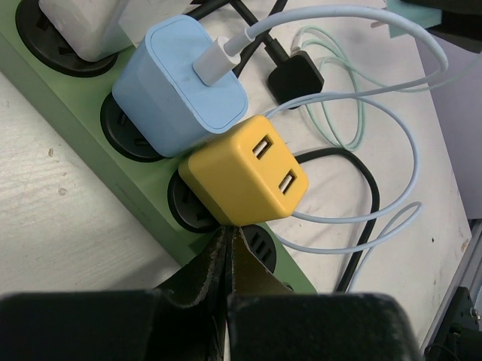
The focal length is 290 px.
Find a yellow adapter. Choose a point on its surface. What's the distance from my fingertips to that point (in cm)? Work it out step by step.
Where the fingertips would meet: at (229, 231), depth ≈ 14.8 cm
Yellow adapter: at (245, 174), depth ≈ 10.7 cm
Ahead = object depth − fingertip depth = 10.7 − 14.8 = -4.1 cm
Right of the fingertips ≈ 0.8 cm
Down from the fingertips ≈ -2.7 cm
Distance = √(ahead² + right² + down²) = √((-4.1)² + 0.8² + (-2.7)²) = 5.0 cm
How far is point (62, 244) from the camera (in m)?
0.127
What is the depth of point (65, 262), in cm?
12.7
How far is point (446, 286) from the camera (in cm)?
40.7
